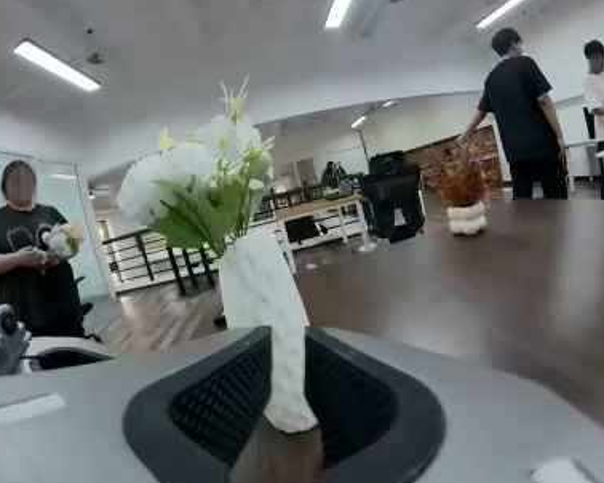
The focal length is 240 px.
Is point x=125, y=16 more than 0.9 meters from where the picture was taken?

Yes.

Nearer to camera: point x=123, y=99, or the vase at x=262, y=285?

The vase at x=262, y=285.

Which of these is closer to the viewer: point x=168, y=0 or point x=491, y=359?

Point x=491, y=359.

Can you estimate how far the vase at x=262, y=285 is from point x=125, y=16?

3.74 meters.

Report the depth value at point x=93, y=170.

3.04 meters.

